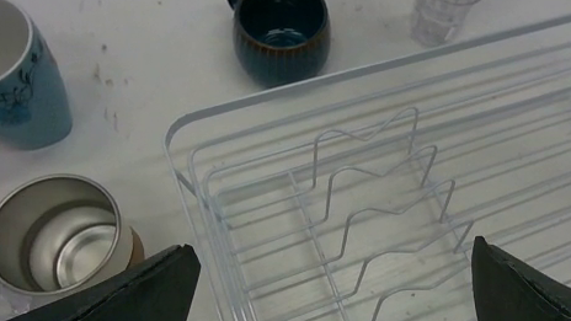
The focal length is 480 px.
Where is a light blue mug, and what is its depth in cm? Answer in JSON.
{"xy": [9, 90], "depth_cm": 30.3}
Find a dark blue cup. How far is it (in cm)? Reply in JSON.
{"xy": [279, 28], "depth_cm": 44.6}
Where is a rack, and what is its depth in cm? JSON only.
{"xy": [539, 139], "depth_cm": 45.5}
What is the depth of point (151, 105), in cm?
41.5
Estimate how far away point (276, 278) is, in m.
0.371
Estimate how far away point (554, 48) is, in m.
0.497
